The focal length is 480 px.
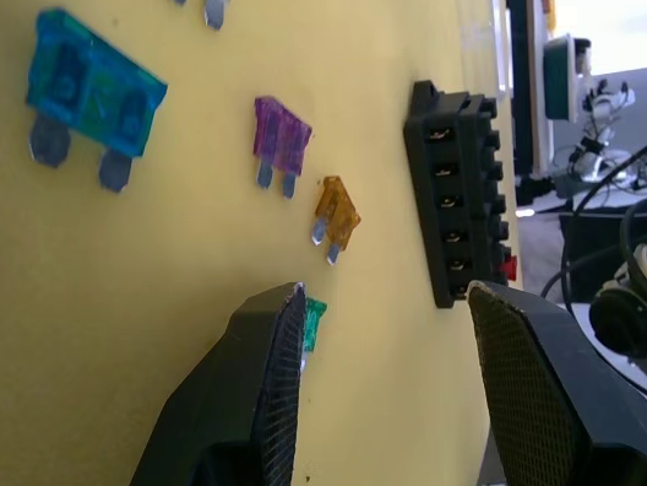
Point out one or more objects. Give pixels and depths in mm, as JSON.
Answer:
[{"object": "fuses", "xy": [94, 86], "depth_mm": 72}]

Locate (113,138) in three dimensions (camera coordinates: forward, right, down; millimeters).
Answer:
(76, -32, -16)

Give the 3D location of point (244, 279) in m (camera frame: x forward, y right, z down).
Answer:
(0.107, -0.017, 0.008)

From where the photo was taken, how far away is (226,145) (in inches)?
4.06

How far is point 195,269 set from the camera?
94 mm

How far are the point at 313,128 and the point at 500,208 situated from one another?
13.3 centimetres

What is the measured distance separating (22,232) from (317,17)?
4.19 inches

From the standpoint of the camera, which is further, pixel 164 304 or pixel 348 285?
pixel 348 285

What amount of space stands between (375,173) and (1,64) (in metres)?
0.129

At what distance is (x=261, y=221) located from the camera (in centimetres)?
11.4

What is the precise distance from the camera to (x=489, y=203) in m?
0.222

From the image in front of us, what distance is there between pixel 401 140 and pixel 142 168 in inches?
5.59

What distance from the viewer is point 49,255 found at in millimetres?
69

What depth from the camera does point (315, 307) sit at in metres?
0.130

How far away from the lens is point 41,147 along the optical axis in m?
0.068

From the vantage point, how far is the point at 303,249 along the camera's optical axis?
0.428 feet

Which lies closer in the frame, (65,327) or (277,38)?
(65,327)

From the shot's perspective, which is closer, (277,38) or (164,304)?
(164,304)
